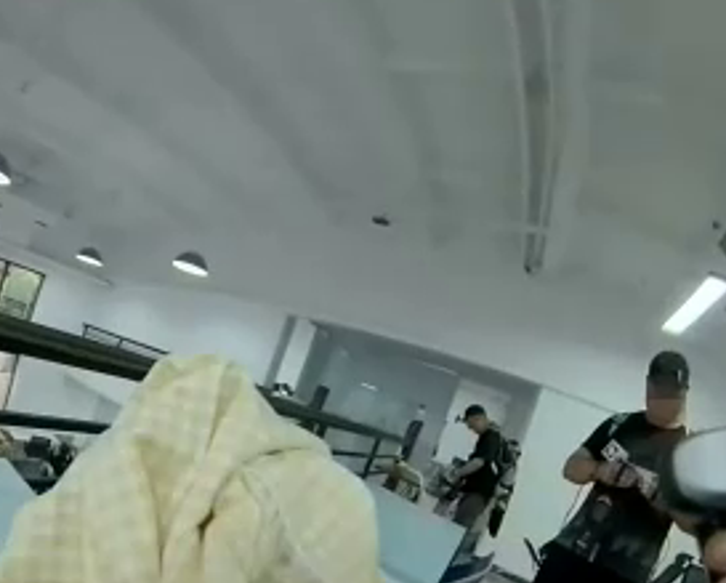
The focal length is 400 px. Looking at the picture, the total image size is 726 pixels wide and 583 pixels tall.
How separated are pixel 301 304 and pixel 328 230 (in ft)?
3.763

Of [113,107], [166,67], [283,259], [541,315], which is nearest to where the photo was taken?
[166,67]

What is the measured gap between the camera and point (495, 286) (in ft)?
18.046

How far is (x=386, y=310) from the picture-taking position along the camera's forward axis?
5.737 meters

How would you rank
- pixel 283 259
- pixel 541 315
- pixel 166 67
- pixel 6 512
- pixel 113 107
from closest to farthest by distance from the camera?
pixel 6 512 < pixel 166 67 < pixel 113 107 < pixel 541 315 < pixel 283 259

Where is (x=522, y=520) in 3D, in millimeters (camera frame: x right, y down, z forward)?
(2119, 2551, 4609)

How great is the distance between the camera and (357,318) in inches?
228.53

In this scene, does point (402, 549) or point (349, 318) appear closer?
point (402, 549)

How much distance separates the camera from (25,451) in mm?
5397

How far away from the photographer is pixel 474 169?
4.272m

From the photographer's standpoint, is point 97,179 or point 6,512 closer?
point 6,512

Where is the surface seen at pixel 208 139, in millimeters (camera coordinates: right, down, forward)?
(-1683, -1891, 4683)

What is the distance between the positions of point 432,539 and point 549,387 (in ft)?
13.792

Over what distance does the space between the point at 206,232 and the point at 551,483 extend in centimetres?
617.4

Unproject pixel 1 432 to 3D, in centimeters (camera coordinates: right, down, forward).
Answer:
(-688.1, 243.0, 529.6)

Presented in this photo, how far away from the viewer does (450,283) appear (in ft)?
18.485

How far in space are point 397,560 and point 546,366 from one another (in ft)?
15.300

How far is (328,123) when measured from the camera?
13.631 feet

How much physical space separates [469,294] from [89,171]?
18.958 feet

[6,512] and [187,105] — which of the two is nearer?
[6,512]

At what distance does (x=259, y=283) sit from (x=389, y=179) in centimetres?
257.1

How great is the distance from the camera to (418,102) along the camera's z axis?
3606 mm

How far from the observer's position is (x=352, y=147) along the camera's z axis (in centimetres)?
443.6
